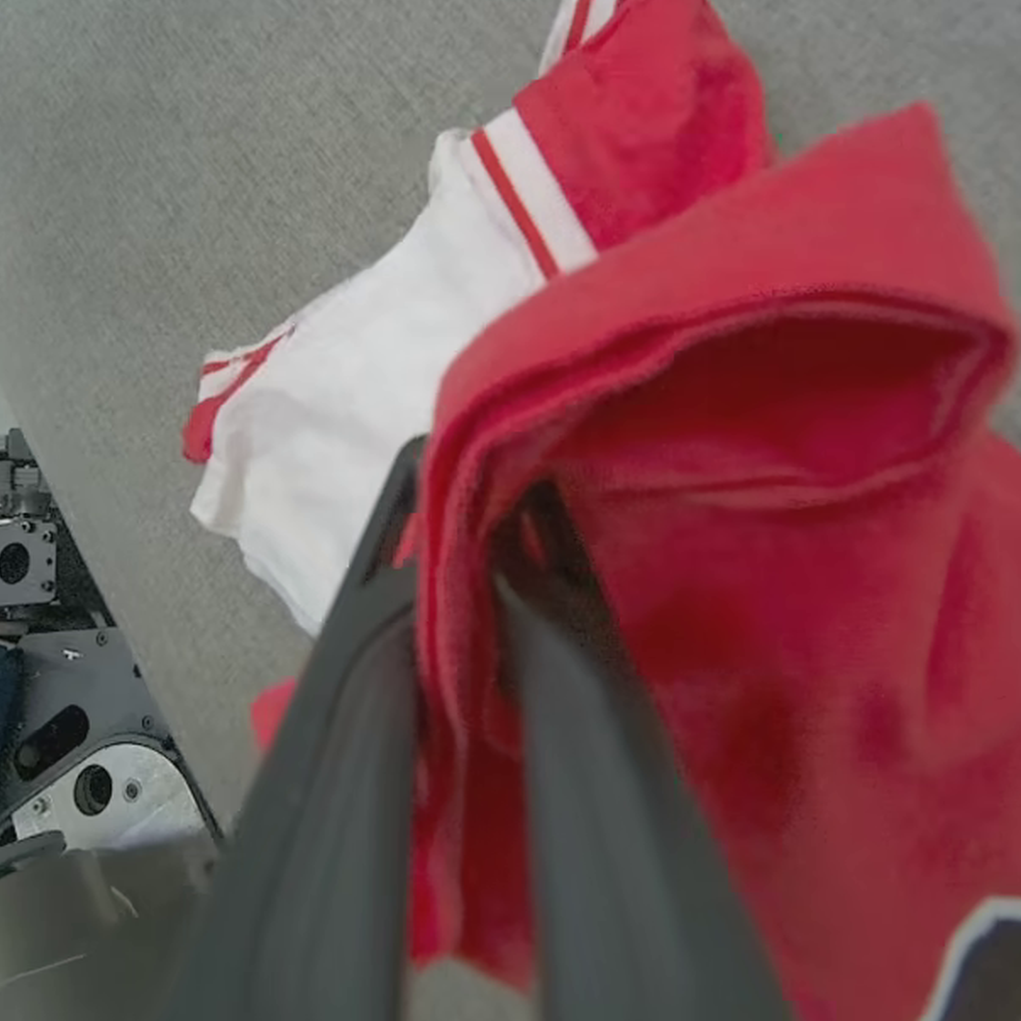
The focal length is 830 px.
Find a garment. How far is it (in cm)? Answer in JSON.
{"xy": [627, 132], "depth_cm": 17.9}
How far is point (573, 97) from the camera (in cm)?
18.3
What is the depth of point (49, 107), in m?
0.289
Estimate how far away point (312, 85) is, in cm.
24.7
